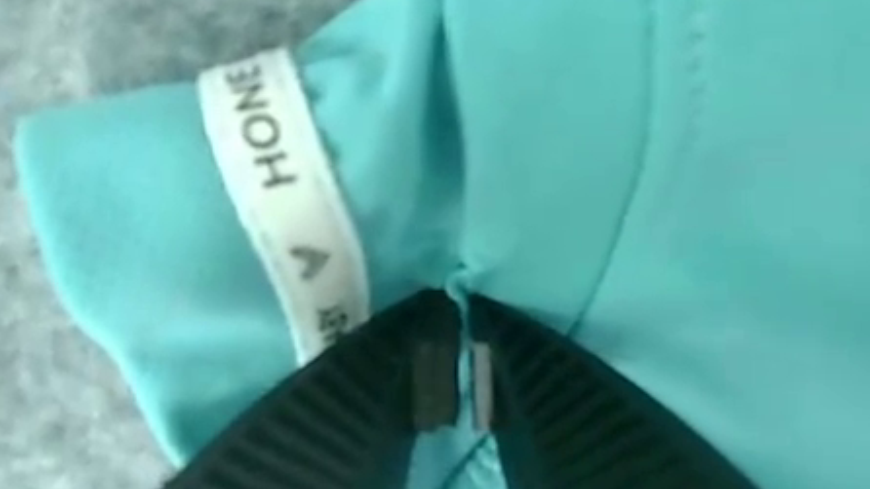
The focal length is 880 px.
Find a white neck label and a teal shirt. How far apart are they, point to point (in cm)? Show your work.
White neck label: pixel (289, 195), depth: about 9.8 cm
Teal shirt: pixel (806, 86), depth: about 9.9 cm
Offset across the image: about 5.9 cm
Depth offset = 9.9 - 9.8 = 0.1 cm
Total distance = sqrt(offset across the image^2 + depth offset^2) = sqrt(5.9^2 + 0.1^2) = 5.9 cm
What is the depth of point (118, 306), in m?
0.10
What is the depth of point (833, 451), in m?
0.13
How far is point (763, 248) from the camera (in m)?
0.11
